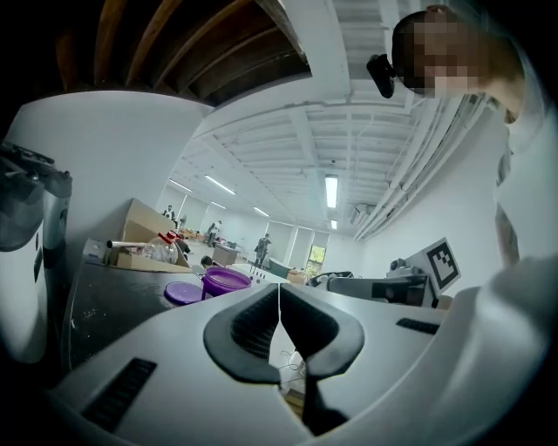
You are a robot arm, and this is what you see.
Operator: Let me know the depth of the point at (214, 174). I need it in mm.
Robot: Its depth is about 3661 mm.
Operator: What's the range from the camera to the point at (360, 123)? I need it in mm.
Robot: Around 1144 mm.
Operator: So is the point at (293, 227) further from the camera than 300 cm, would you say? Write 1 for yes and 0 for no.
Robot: 1
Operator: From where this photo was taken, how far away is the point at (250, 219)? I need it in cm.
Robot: About 505.9 cm.
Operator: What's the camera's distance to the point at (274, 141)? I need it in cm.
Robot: Depth: 189.2 cm.
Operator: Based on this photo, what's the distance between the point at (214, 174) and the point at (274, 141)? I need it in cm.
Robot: About 254.9 cm apart.
